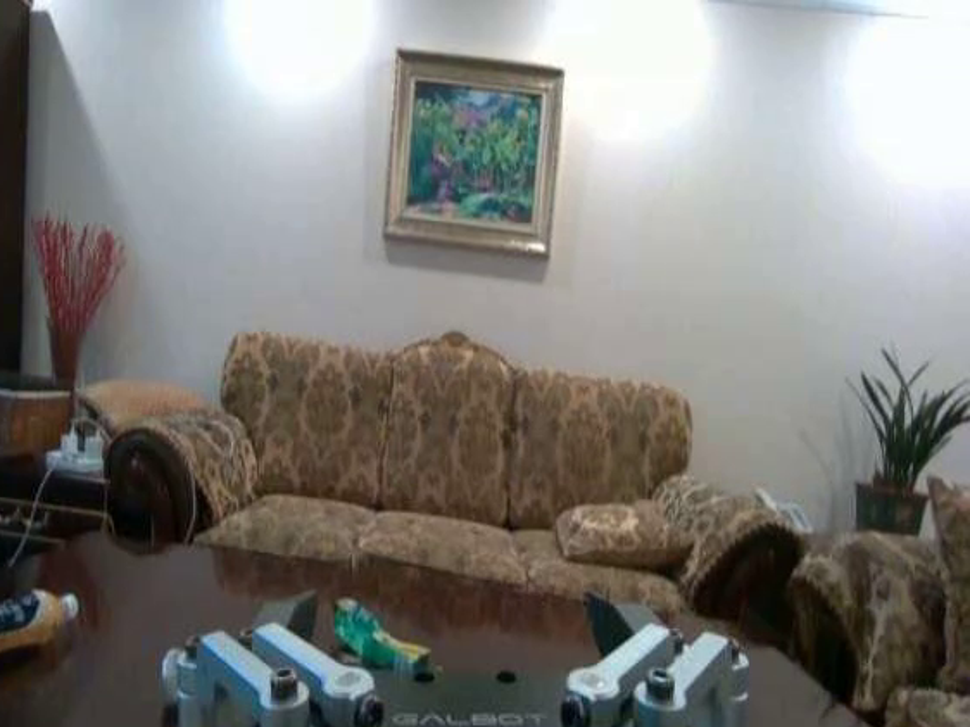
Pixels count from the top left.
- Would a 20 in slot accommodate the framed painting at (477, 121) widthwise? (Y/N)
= N
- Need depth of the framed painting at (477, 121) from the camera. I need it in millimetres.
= 2662
